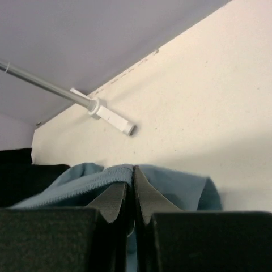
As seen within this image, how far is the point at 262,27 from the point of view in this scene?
386mm

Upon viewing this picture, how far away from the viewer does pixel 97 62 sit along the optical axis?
653 millimetres

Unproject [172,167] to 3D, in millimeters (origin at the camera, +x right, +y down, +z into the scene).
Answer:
(67, 59, 418)

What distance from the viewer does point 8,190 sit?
1.946ft

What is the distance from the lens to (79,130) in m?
0.695

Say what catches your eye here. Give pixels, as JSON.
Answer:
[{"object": "t-shirt", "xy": [76, 182]}]

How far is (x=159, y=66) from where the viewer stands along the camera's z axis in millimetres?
533

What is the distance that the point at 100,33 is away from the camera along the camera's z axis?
567mm

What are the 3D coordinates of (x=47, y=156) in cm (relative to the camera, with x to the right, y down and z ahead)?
(-31.7, 7.2, 79.1)

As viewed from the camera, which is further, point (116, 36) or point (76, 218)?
point (116, 36)

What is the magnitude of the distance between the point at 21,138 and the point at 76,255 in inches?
40.73

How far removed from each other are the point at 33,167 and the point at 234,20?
0.670 metres

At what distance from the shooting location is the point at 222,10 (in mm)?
460

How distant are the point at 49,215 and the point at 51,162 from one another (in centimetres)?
77.4

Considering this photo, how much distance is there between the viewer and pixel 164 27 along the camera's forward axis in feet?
1.793

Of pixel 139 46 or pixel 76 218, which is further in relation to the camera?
pixel 139 46

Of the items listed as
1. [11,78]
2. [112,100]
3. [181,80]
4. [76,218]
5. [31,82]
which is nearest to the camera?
[76,218]

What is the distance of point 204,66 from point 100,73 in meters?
0.353
